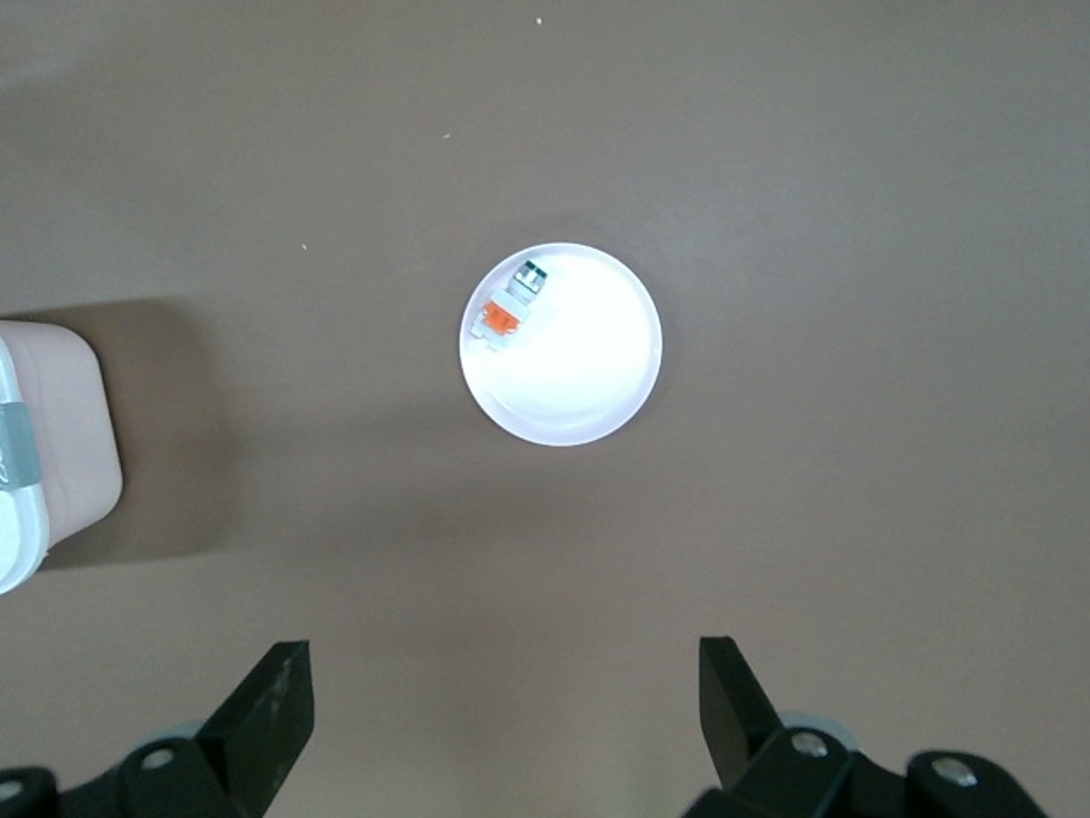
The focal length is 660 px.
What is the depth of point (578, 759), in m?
0.677
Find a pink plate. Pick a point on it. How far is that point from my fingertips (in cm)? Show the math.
Where the fingertips would meet: pixel (505, 651), depth: about 16.4 cm
Pink plate: pixel (588, 368), depth: about 61.6 cm
Forward = object depth - fingertip depth = 61.6 - 16.4 = 45.2 cm
Right of the fingertips: about 4.8 cm
Down from the fingertips: about -10.0 cm
Straight-line distance = sqrt(forward^2 + right^2 + down^2) = sqrt(45.2^2 + 4.8^2 + (-10.0)^2) = 46.5 cm
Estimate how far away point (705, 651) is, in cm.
14.4
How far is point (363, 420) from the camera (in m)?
0.636
